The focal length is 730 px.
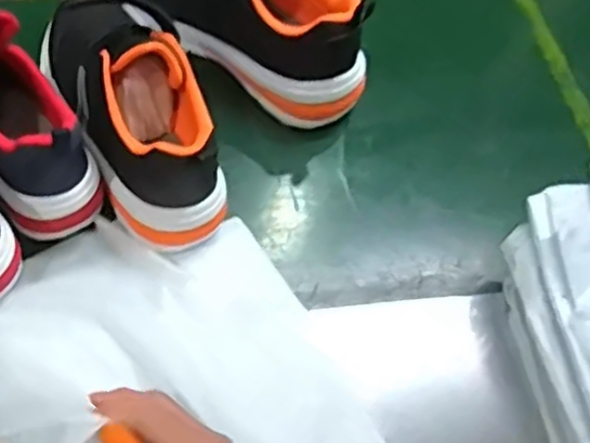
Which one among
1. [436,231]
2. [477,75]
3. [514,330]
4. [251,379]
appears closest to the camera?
[251,379]

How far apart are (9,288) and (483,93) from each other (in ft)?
1.50

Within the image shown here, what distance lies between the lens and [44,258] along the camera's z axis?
54.0 cm

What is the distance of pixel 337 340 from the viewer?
531mm

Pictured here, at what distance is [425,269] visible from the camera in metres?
0.61

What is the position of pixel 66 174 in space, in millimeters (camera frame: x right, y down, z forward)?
(-166, -35, 512)

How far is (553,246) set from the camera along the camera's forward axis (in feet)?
1.77

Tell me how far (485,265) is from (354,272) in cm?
10.0

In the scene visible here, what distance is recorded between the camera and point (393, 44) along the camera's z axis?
29.19 inches

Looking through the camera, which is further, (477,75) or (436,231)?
(477,75)

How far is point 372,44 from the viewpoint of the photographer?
0.73 m

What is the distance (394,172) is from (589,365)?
22.7 centimetres

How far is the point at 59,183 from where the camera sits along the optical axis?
1.681ft

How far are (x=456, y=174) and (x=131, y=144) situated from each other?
29.0 cm

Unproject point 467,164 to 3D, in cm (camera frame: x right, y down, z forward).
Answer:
(13.5, -4.6, 68.1)

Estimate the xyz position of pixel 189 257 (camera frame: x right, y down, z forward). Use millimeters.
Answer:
(-82, 28, 561)

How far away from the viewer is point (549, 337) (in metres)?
0.52

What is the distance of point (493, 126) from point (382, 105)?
0.09 m

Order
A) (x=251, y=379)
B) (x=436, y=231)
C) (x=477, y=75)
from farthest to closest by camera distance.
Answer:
(x=477, y=75) > (x=436, y=231) > (x=251, y=379)

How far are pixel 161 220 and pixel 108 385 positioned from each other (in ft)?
0.47

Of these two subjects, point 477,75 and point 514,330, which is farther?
point 477,75

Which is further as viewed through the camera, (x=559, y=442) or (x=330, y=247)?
(x=330, y=247)

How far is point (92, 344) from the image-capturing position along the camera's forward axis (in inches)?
19.02
